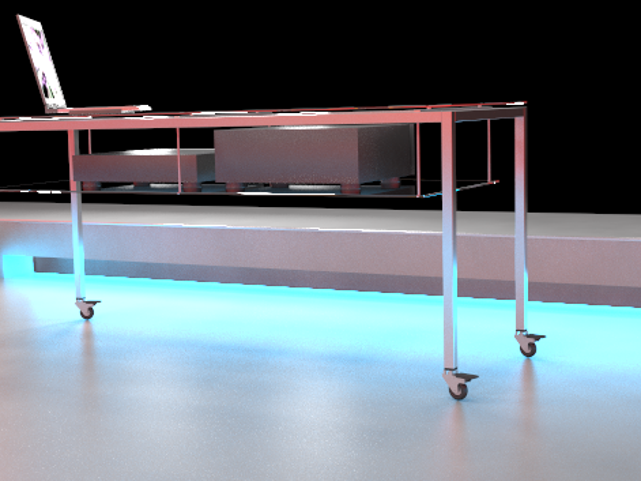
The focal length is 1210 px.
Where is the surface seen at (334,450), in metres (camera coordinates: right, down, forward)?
(0.03, 0.43, 2.46)

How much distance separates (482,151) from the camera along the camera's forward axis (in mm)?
4894

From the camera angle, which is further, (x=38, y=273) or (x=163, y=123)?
(x=38, y=273)

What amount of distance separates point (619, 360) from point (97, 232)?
2328 millimetres

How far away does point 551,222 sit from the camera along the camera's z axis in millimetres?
4422

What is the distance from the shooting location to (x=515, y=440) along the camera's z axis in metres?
2.52

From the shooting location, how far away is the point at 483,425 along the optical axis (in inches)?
104

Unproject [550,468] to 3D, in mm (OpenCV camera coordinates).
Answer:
(436, 433, 2333)

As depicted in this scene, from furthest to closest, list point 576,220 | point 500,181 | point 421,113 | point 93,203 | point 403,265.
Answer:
point 93,203
point 500,181
point 576,220
point 403,265
point 421,113

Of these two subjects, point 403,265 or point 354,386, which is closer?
point 354,386

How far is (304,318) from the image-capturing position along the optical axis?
3.99m

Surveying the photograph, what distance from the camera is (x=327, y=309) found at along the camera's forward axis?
4.14 m

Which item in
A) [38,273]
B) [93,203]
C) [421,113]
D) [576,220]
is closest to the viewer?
[421,113]

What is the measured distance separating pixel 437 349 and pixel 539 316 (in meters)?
0.62

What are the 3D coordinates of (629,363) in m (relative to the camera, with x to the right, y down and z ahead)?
(0.81, 0.32, 3.24)

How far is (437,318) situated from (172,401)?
1296mm

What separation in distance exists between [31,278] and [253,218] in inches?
39.7

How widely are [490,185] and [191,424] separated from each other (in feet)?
8.20

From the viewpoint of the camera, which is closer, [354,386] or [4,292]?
[354,386]

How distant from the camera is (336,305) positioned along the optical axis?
4.22 metres

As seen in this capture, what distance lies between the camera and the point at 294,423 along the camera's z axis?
2678 millimetres

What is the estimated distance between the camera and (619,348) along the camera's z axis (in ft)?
11.3

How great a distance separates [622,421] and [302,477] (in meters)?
0.78
